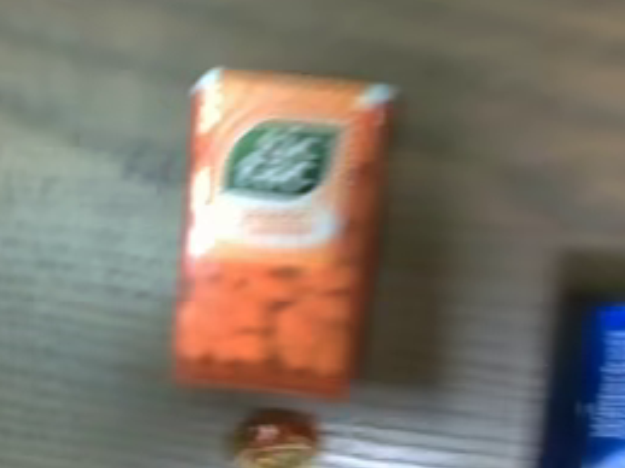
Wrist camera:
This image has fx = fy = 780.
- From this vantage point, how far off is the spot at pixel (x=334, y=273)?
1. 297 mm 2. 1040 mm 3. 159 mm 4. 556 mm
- 3
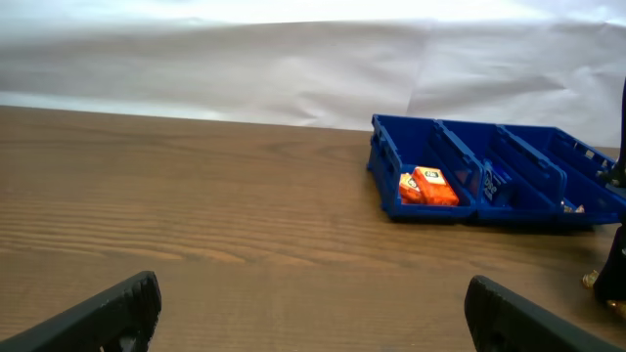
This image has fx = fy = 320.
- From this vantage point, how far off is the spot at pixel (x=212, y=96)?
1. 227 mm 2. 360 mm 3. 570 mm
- 3
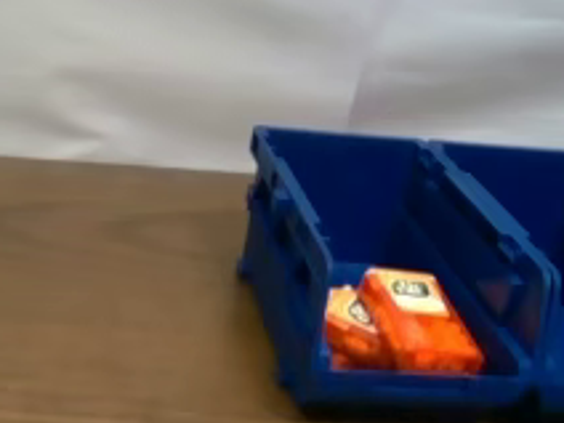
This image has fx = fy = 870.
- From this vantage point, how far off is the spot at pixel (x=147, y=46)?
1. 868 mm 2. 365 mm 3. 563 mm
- 3
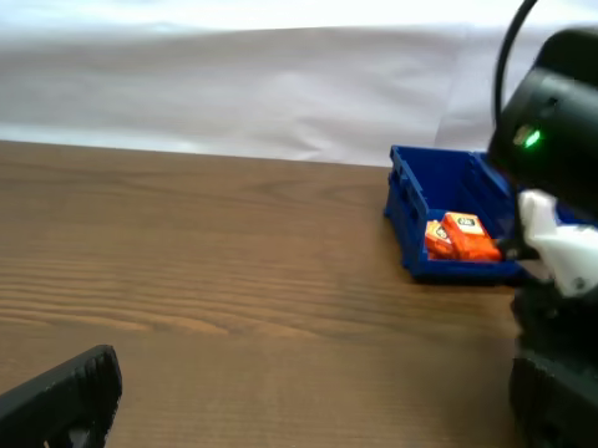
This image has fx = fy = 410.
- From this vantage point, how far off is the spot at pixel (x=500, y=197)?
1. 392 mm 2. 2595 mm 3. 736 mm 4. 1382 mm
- 1
